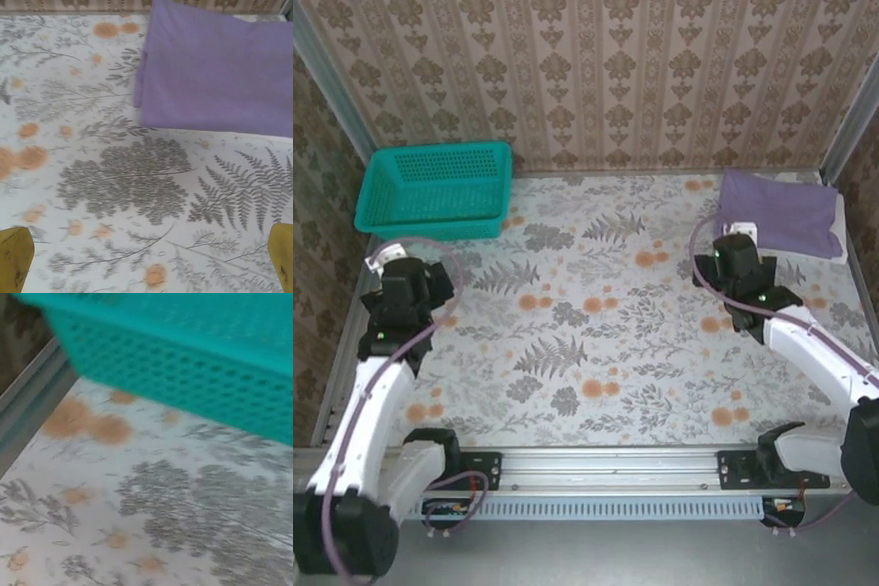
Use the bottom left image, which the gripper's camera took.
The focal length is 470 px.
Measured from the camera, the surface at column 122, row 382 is 39.0 centimetres away.
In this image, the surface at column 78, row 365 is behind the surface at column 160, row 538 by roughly 7.0 centimetres.
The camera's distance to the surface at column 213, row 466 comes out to 36.5 centimetres.
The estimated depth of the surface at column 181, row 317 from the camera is 46.9 centimetres.
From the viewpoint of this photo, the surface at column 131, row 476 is 35.6 centimetres away.
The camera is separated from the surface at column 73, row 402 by 40.0 centimetres.
